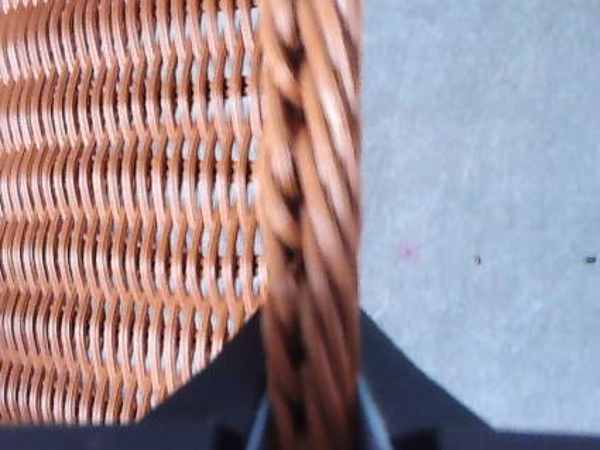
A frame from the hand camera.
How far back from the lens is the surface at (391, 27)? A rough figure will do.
I'd estimate 37 cm.
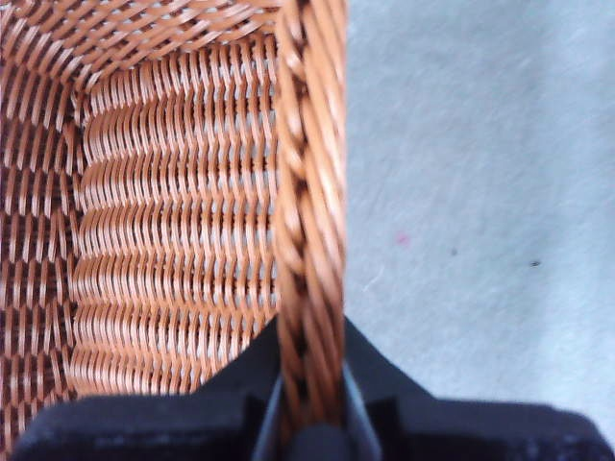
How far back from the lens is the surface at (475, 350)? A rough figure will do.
I'd estimate 30 cm.
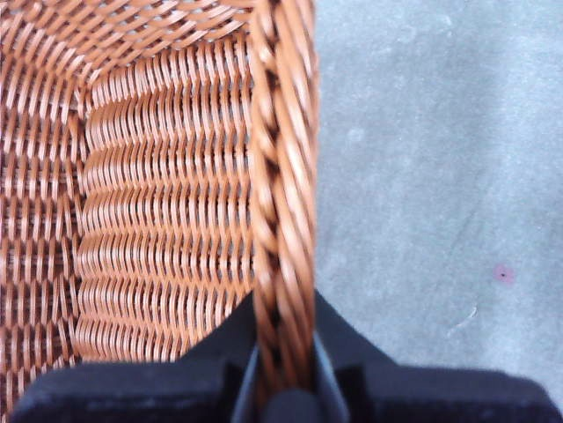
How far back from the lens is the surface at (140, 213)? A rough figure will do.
I'd estimate 21 cm.
